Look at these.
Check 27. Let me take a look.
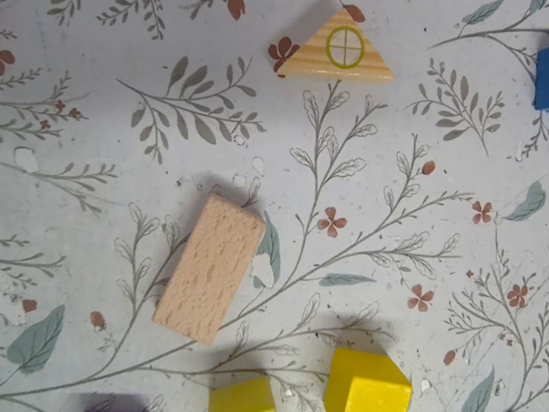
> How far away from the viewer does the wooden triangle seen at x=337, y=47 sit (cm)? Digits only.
20.4
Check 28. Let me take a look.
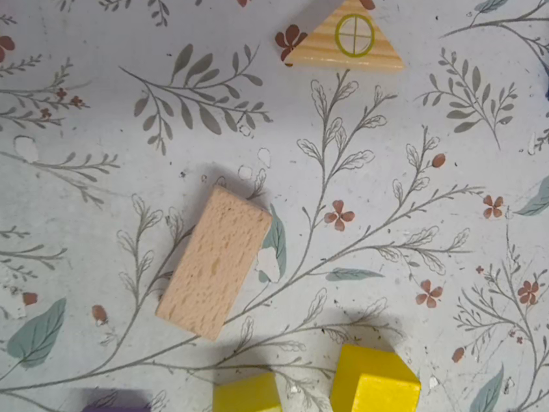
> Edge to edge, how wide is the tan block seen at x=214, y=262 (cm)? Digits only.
2.9
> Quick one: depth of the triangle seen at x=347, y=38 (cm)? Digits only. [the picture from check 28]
19.8
